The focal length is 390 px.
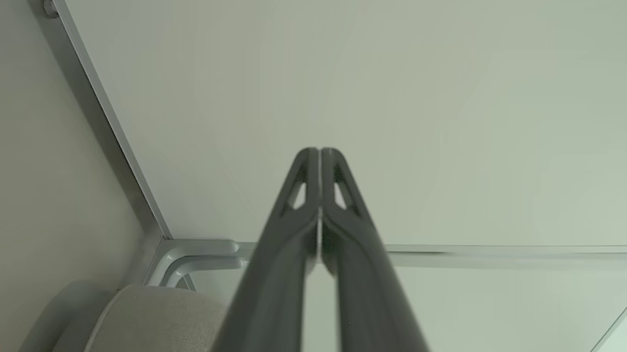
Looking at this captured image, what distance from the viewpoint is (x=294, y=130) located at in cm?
68.8

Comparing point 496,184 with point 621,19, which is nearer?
point 621,19

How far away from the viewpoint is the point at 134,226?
35.89 inches

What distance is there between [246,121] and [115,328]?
1.283 feet

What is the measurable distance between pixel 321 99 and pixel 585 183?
0.527 meters

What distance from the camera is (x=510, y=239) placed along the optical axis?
0.857 meters

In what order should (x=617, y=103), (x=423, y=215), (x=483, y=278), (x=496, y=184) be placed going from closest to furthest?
(x=617, y=103) < (x=496, y=184) < (x=423, y=215) < (x=483, y=278)

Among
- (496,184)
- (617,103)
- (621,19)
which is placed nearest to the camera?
(621,19)

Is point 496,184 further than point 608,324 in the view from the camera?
No

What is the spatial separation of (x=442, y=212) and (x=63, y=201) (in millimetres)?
729

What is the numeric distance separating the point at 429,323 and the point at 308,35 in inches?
35.20

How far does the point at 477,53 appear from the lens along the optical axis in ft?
1.837

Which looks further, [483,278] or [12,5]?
[483,278]

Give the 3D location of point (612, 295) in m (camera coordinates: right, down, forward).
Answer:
(0.740, 0.295, 0.961)

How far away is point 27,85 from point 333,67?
489mm

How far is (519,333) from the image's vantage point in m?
1.111

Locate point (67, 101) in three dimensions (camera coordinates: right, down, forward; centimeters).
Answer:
(-44.5, -13.5, 66.9)

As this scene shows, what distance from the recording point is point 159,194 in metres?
0.831

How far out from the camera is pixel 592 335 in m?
1.094

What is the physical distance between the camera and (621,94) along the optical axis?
1.913 ft

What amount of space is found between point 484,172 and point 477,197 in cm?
7.1

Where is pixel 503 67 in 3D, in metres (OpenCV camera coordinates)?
(0.291, -0.166, 0.571)

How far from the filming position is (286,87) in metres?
0.625
